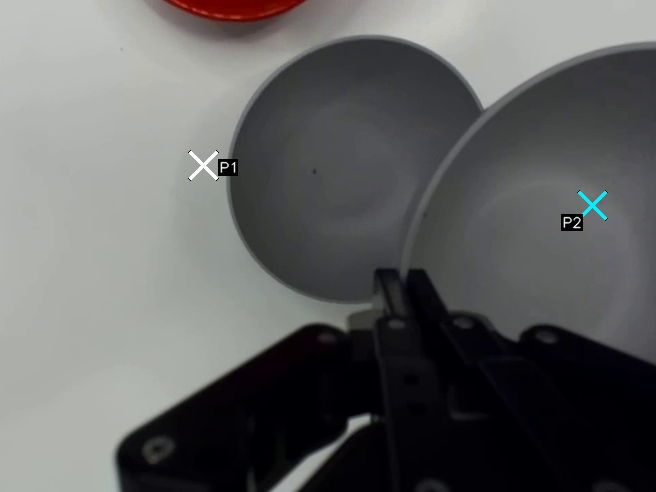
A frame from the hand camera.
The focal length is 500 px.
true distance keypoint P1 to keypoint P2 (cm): 27
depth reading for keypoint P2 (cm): 23
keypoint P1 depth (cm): 38
